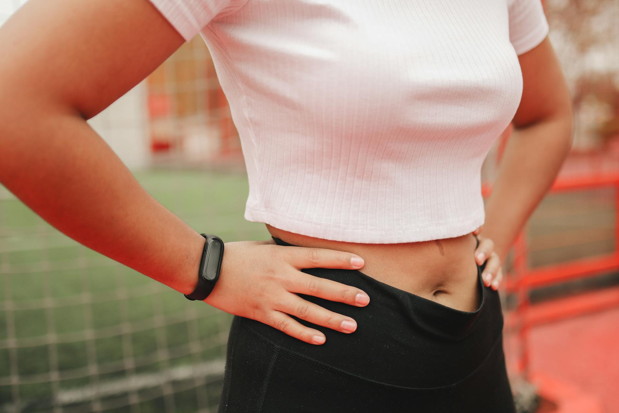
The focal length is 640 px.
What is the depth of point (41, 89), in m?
0.532
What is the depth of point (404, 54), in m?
0.600
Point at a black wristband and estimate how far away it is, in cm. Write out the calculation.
Pixel: (208, 267)
Edges: (199, 300), (216, 236)
Size in the image = sqrt((216 - 199)**2 + (300 - 236)**2) = 66 px
Real size ~ 7.0 cm
Depth = focal length * real size / size in the image = 640 * 7.0 / 66 = 67.9 cm
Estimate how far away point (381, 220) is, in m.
0.654
